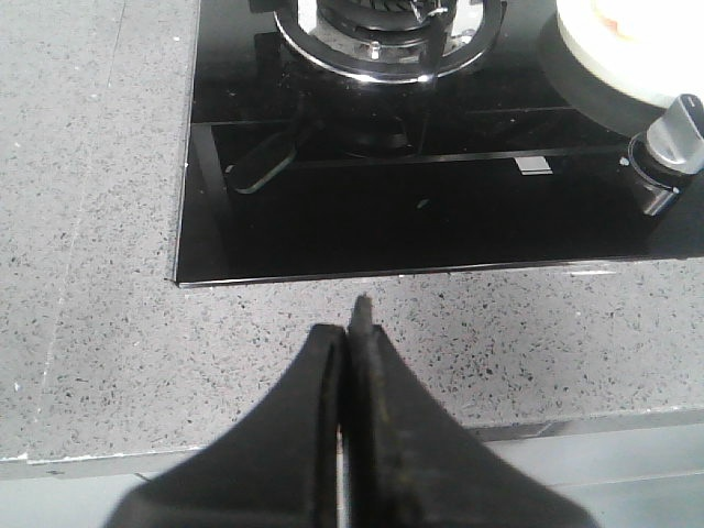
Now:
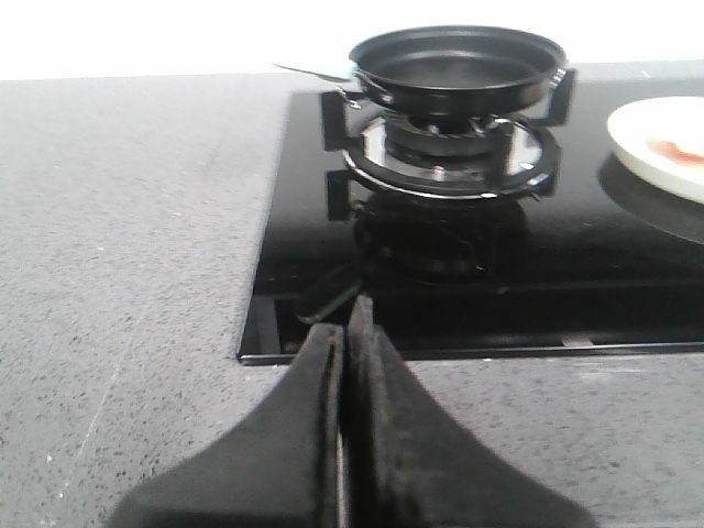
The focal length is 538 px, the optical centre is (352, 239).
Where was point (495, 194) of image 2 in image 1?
[430, 77]
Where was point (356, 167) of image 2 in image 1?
[287, 35]
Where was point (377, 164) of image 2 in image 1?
[309, 34]
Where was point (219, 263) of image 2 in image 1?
[146, 165]
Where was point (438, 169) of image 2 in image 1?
[373, 45]
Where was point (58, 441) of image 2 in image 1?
[22, 370]
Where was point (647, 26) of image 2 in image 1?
out of view
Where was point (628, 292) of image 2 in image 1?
[536, 201]
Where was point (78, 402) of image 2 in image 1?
[32, 329]
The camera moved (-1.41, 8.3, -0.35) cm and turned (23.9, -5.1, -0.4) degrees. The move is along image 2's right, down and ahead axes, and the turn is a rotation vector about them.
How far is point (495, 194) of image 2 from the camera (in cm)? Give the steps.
Same point in image 1: (430, 77)
Lens distortion: small
Without the rotation = (430, 77) rotated by (-23.9, 5.1, 0.4) degrees = (477, 307)
Parallax in y = 307 - 194 = 113 px
Pixels from centre = 307 - 239 = 68 px
Depth = (focal length * move down - pixels from centre * move ahead) / parallax = (538 * 8.3 - 68 * (-0.35)) / 113 = (4465.4 - (-23.8)) / 113 = 4489.2 / 113 = 39.7 cm
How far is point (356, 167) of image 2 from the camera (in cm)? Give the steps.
Same point in image 1: (287, 35)
Lens distortion: small
Without the rotation = (287, 35) rotated by (-23.9, 5.1, 0.4) degrees = (339, 269)
Parallax in y = 269 - 167 = 102 px
Pixels from centre = 269 - 239 = 30 px
Depth = (focal length * move down - pixels from centre * move ahead) / parallax = (538 * 8.3 - 30 * (-0.35)) / 102 = (4465.4 - (-10.5)) / 102 = 4475.9 / 102 = 43.9 cm
